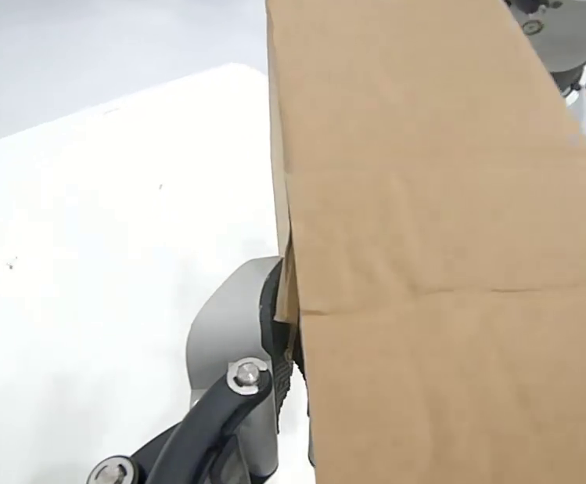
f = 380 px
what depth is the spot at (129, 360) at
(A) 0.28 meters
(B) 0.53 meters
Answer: A
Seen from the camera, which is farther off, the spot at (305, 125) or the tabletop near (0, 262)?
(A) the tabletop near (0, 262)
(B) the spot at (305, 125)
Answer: A
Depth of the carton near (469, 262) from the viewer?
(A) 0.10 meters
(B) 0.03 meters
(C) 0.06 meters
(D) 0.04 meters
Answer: C
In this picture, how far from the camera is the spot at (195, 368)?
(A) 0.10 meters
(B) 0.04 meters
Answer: A
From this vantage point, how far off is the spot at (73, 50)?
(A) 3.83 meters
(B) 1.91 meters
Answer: B
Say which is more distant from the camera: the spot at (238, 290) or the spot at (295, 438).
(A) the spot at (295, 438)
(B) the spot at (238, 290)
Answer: A
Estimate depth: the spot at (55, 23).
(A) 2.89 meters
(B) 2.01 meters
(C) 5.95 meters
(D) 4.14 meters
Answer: B
